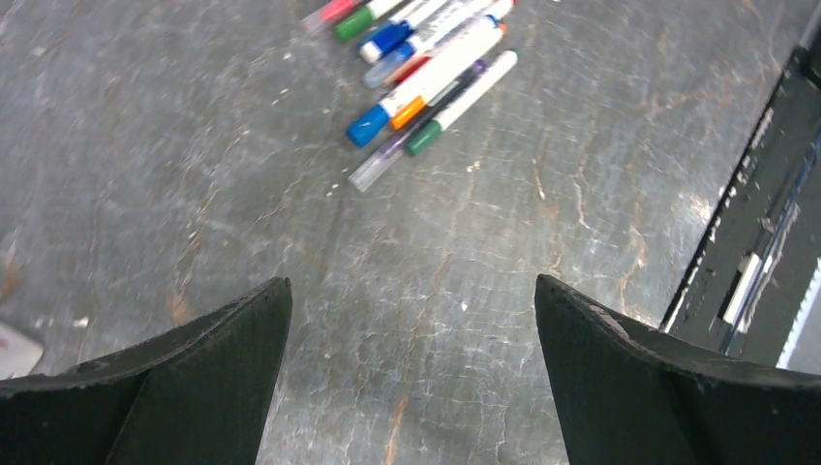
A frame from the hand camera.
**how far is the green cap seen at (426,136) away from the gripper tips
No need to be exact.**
The green cap seen at (426,136) lies roughly 19 cm from the fingertips.

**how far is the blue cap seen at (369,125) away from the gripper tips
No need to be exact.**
The blue cap seen at (369,125) lies roughly 17 cm from the fingertips.

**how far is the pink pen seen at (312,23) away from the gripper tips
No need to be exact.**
The pink pen seen at (312,23) lies roughly 25 cm from the fingertips.

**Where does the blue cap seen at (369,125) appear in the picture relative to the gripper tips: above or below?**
In the picture, the blue cap seen at (369,125) is above the gripper tips.

